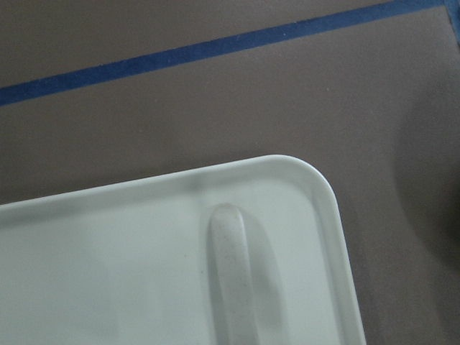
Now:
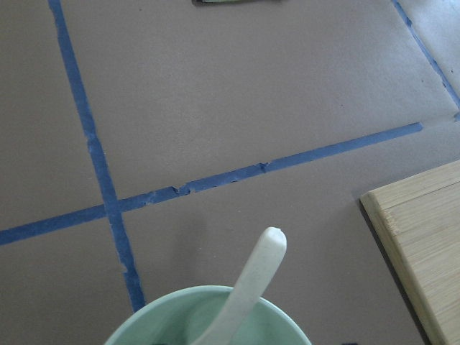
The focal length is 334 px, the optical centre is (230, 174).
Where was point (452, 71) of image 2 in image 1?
out of view
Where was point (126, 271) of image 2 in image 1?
out of view
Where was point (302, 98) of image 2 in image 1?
out of view
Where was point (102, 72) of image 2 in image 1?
out of view
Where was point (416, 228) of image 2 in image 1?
out of view
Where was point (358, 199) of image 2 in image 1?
out of view
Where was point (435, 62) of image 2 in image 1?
out of view
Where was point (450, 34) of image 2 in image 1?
out of view
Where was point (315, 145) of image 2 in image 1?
out of view
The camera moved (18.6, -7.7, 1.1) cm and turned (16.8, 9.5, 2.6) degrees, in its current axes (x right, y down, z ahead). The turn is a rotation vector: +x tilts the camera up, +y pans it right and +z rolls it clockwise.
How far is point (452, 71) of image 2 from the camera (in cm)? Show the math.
In image 1: out of view, so can't triangulate
Depth ≈ 40.2 cm
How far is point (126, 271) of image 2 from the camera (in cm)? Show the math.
In image 1: out of view, so can't triangulate
Depth ≈ 23.3 cm
